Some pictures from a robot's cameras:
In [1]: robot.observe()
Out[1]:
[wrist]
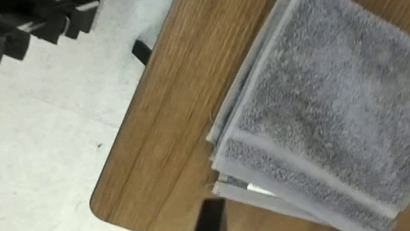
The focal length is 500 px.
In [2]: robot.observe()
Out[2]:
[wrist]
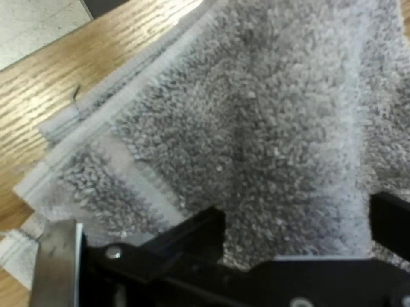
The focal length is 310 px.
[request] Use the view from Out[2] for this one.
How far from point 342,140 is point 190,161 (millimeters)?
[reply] 62
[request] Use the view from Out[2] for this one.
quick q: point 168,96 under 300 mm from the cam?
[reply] Yes
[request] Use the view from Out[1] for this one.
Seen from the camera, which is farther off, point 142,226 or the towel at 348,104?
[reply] point 142,226
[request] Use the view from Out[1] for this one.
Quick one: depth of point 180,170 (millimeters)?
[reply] 424
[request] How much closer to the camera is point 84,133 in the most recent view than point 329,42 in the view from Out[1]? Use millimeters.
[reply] 233
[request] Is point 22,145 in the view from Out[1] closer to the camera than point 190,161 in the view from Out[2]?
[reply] No
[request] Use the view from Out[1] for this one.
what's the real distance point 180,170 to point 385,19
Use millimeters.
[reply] 205
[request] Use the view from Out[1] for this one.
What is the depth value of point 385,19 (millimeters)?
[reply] 375
